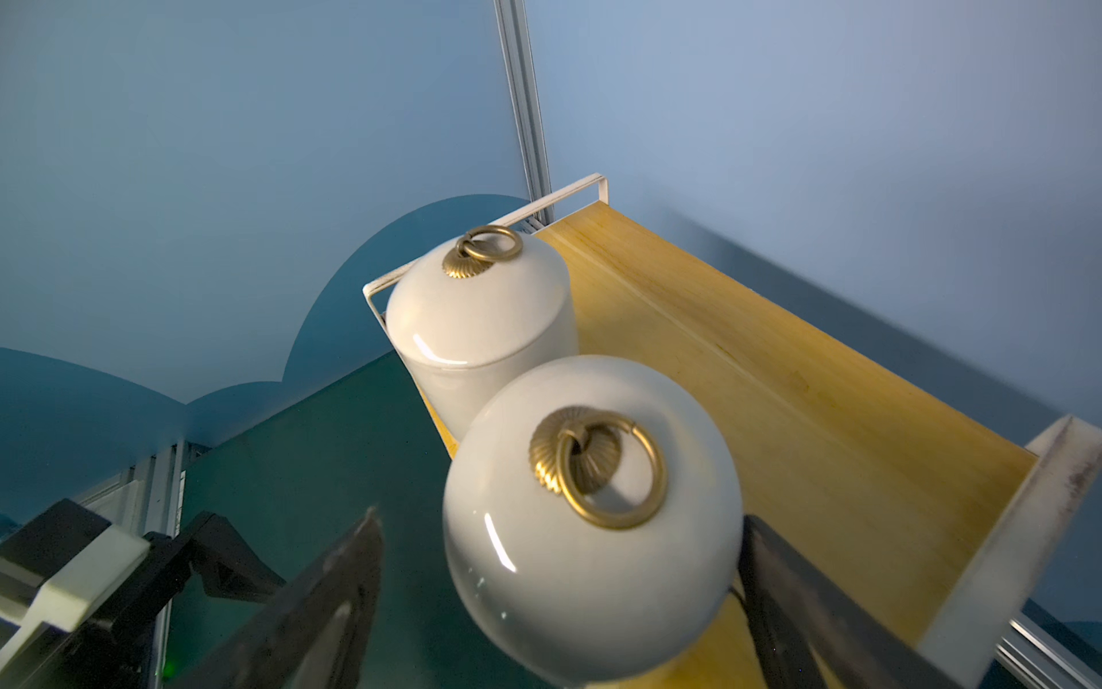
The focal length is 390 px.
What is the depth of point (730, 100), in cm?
35.4
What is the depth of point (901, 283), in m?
0.313
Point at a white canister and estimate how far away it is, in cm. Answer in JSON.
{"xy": [594, 498], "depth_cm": 8.3}
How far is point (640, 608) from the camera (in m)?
0.076
